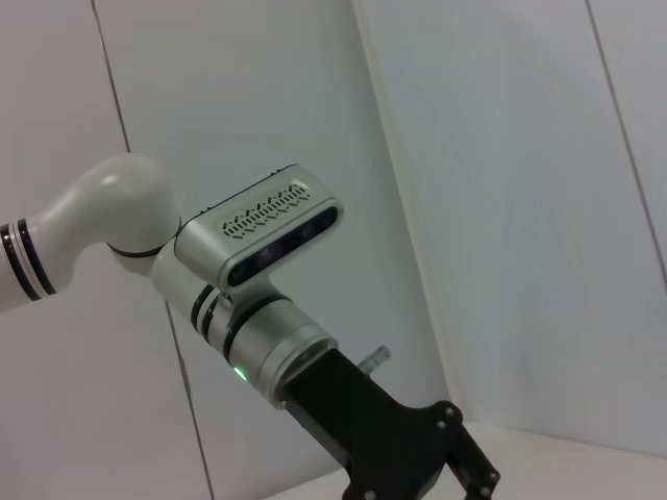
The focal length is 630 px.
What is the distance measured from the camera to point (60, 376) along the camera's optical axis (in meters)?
0.720

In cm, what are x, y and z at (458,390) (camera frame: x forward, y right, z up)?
(90.1, 16.7, -19.8)

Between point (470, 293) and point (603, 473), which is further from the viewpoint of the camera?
point (470, 293)

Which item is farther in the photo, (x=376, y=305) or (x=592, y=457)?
(x=376, y=305)

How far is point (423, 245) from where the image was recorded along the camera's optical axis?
89.0 centimetres

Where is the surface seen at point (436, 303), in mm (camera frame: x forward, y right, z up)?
(898, 136, -74)

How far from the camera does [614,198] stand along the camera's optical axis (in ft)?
2.024

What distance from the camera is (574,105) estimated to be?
24.84 inches

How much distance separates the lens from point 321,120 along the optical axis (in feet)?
2.811

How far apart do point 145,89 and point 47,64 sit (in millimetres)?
108

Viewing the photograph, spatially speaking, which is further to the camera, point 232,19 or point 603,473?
point 232,19

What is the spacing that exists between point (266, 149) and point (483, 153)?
277mm

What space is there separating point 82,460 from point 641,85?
700mm

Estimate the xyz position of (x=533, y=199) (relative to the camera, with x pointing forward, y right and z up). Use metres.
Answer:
(0.704, 0.214, 0.058)

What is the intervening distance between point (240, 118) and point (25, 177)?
0.852ft

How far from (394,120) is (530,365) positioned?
0.371 metres

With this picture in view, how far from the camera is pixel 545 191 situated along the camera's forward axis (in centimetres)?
68.7

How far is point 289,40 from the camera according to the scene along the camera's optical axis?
2.761 ft

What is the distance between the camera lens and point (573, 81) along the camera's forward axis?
2.053 ft

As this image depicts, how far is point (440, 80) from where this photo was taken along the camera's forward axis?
784 millimetres

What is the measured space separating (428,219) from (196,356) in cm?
35.4
